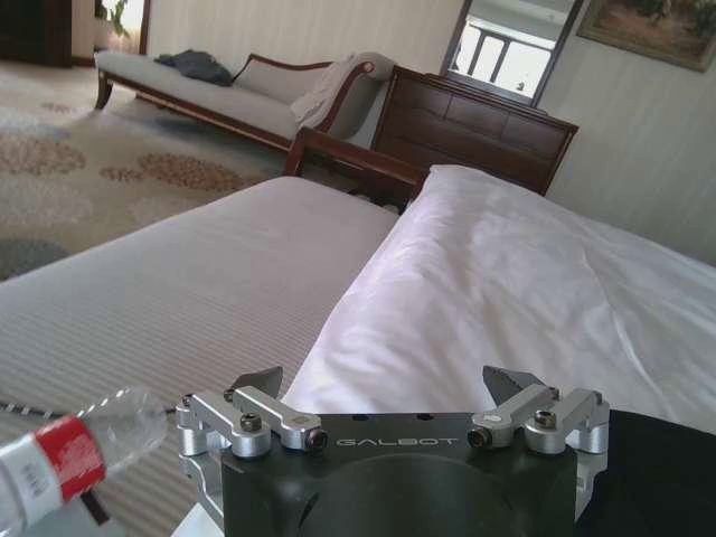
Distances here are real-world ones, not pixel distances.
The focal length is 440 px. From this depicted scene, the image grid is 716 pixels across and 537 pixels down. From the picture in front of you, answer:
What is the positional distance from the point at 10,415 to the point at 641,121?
346.4cm

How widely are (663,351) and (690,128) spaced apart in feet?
9.847

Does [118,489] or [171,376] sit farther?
[171,376]

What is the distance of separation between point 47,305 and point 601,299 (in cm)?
76.9

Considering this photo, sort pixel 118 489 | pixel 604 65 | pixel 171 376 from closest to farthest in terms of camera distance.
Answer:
1. pixel 118 489
2. pixel 171 376
3. pixel 604 65

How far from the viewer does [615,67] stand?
2.800 meters

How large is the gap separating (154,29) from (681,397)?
4.081 metres

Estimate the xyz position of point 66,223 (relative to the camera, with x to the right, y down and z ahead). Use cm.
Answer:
(-107.0, -18.6, 159.2)

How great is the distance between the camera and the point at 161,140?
280.4 cm

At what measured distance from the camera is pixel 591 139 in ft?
9.754

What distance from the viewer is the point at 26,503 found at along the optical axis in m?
0.306

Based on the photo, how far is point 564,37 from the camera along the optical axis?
2775 mm

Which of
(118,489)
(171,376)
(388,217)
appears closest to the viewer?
(118,489)

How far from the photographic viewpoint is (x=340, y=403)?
335 mm

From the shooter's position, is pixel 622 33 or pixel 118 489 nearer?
pixel 118 489

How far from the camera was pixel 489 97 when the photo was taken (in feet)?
8.619

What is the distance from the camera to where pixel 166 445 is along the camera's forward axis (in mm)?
431

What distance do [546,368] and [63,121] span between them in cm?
304.2

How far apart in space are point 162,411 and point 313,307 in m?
0.369

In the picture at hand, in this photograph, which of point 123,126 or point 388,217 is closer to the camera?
point 388,217

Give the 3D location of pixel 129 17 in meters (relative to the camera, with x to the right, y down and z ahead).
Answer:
(-2.318, -2.579, 4.383)

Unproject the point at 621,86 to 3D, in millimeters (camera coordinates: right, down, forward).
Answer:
(1686, -1212, 2824)

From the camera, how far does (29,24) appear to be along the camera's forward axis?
3427 mm
